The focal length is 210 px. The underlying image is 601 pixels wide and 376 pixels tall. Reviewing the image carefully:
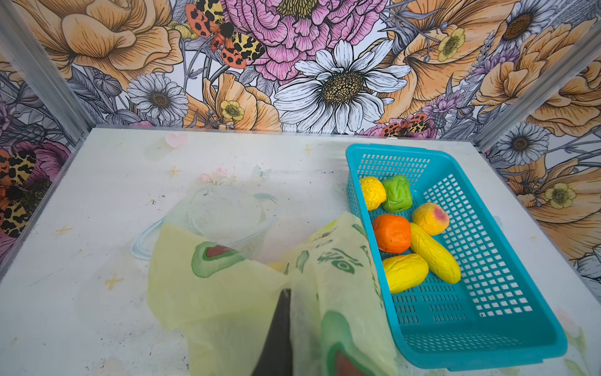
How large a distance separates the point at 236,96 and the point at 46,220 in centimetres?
42.5

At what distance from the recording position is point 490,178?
24.63 inches

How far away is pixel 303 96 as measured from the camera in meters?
0.54

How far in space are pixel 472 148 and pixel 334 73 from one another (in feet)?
1.79

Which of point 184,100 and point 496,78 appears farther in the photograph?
point 496,78

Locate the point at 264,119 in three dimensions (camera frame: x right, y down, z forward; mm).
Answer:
(-81, -160, 587)

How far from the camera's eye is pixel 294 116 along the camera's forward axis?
1.940 ft

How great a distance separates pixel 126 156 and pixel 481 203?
0.75 m

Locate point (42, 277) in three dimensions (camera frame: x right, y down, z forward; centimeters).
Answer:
(-38.8, 14.0, 32.7)

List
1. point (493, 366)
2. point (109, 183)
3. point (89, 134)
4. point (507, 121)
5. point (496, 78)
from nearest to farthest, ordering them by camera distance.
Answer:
1. point (493, 366)
2. point (109, 183)
3. point (89, 134)
4. point (496, 78)
5. point (507, 121)

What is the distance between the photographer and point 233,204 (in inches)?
17.67

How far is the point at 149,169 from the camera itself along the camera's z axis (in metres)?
0.47

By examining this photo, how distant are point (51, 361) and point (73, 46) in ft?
1.63

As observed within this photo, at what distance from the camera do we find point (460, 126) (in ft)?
2.28

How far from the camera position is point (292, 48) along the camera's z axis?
45.6 cm

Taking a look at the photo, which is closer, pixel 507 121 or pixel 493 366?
pixel 493 366

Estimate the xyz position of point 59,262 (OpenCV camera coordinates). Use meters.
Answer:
(-0.379, 0.124, 0.341)

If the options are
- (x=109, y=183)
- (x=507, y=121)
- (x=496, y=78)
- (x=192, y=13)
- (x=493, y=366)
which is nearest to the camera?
(x=493, y=366)

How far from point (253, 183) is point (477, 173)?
0.66m

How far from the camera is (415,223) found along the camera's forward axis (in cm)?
45.8

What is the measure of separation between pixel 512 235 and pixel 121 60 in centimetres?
97.0

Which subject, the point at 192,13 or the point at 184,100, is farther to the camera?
the point at 184,100

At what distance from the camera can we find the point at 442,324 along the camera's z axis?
0.38m
